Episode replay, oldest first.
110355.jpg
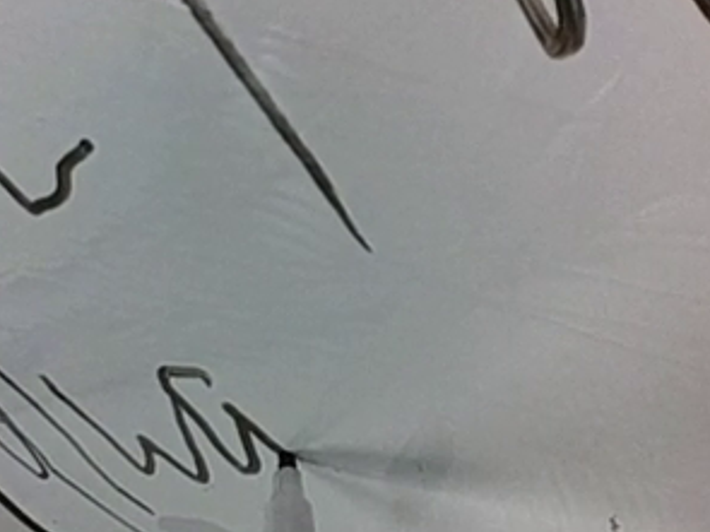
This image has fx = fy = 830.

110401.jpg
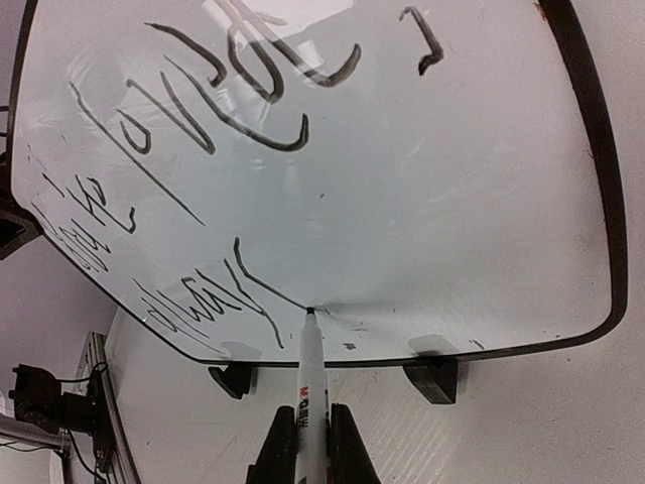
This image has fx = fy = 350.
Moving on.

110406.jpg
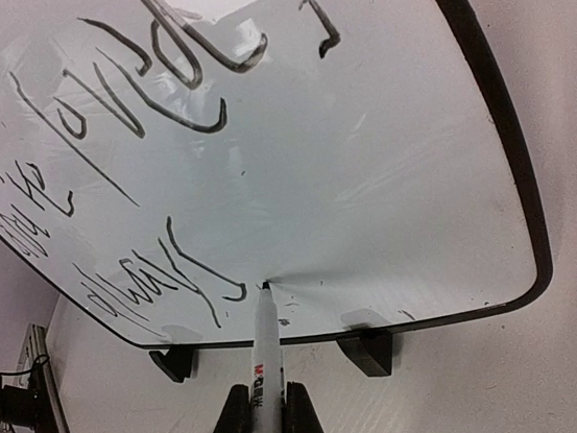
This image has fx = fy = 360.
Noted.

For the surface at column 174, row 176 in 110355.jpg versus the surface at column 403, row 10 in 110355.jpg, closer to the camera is the surface at column 403, row 10 in 110355.jpg.
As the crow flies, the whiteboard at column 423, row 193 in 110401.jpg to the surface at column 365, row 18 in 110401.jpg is 4.4 cm.
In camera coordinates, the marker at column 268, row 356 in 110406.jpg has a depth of 10.4 cm.
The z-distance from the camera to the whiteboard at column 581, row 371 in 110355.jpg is 9.8 cm.
